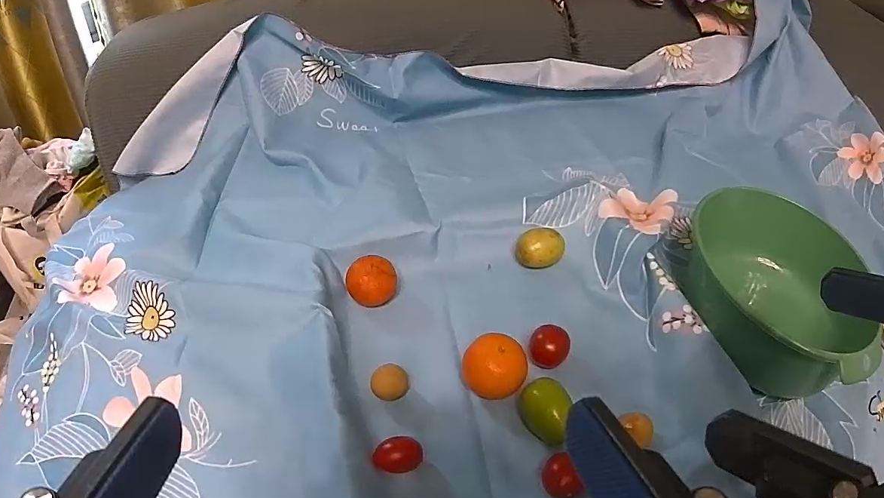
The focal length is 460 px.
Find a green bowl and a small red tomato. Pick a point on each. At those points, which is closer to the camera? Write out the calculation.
Green bowl: at (764, 255), depth ≈ 34.7 cm
Small red tomato: at (396, 456), depth ≈ 27.1 cm
Depths: 27.1 < 34.7
Answer: small red tomato
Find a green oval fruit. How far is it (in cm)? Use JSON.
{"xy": [542, 404], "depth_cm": 27.6}
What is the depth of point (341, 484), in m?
0.257
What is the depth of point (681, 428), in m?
0.255
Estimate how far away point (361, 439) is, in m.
0.285
